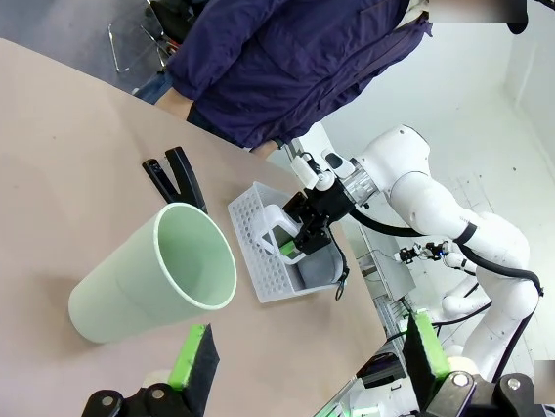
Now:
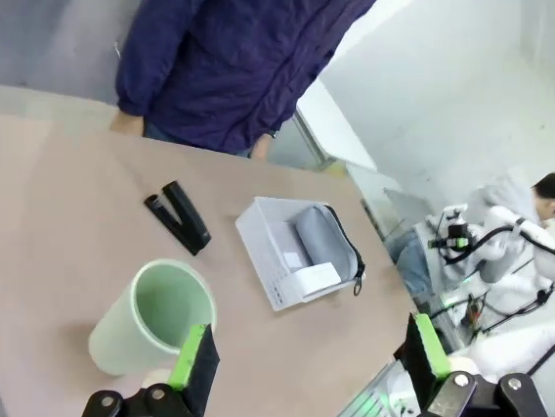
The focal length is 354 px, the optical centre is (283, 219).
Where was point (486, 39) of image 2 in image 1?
[471, 79]
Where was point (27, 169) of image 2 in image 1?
[28, 101]
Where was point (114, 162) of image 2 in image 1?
[117, 118]
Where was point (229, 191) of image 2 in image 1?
[223, 175]
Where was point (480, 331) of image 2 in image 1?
hidden
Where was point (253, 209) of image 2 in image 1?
[250, 194]
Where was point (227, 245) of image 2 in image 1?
[218, 226]
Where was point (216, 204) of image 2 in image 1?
[211, 184]
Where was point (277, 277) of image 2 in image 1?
[267, 266]
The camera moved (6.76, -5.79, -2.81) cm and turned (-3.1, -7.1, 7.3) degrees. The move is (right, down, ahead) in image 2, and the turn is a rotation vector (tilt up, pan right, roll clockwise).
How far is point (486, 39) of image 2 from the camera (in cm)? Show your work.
In image 1: (471, 79)
Lens distortion: too large to triangulate
Estimated depth ≈ 224.1 cm
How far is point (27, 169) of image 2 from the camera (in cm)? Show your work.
In image 1: (28, 101)
Lens distortion: too large to triangulate
Estimated depth ≈ 40.0 cm
